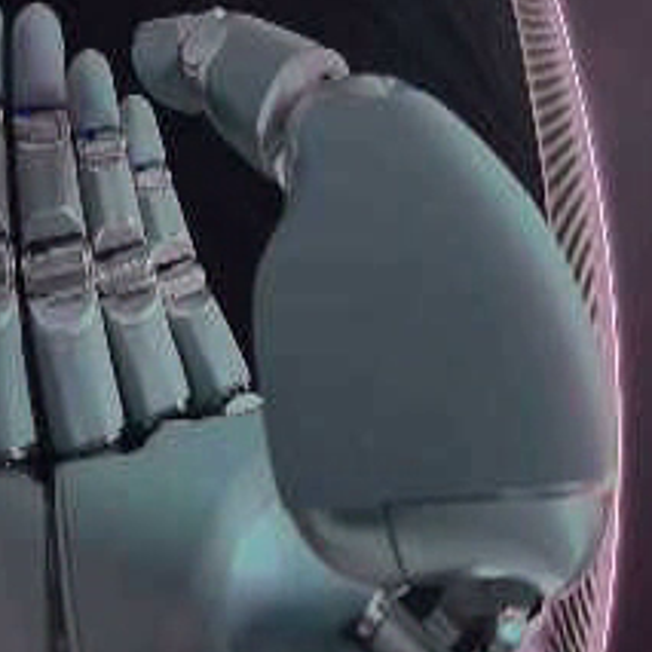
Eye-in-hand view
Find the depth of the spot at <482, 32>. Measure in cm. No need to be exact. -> 150
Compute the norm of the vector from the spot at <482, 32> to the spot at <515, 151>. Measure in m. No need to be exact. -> 0.43
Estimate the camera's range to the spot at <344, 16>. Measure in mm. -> 958
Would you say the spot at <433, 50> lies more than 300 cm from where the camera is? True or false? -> false
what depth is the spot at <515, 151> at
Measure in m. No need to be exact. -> 1.56
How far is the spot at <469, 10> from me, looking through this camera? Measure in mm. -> 1455
